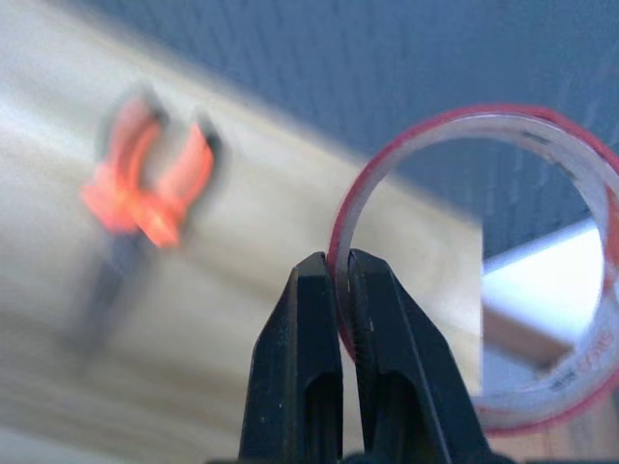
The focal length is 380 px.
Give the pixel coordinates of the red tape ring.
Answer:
(473, 261)

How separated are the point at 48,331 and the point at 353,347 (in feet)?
0.561

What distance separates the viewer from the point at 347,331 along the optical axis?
0.086m

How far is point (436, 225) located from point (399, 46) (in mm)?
164

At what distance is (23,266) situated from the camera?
18.8cm

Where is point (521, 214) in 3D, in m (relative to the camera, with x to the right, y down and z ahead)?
(0.183, -0.015, 0.320)

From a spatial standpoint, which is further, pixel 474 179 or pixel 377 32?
pixel 474 179

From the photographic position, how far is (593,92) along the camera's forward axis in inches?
8.74

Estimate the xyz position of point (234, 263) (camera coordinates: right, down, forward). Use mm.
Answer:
(-43, 20, 237)

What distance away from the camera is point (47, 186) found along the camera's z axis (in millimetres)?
208

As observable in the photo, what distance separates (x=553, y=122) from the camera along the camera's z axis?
96 millimetres

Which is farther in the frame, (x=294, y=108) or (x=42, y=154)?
(x=294, y=108)

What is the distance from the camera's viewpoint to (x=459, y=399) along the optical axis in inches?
2.41

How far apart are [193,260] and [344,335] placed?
15.7 centimetres

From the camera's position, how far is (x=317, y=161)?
0.305 m

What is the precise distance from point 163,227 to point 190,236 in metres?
0.016

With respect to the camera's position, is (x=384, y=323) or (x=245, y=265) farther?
(x=245, y=265)

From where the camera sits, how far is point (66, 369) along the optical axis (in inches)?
7.06
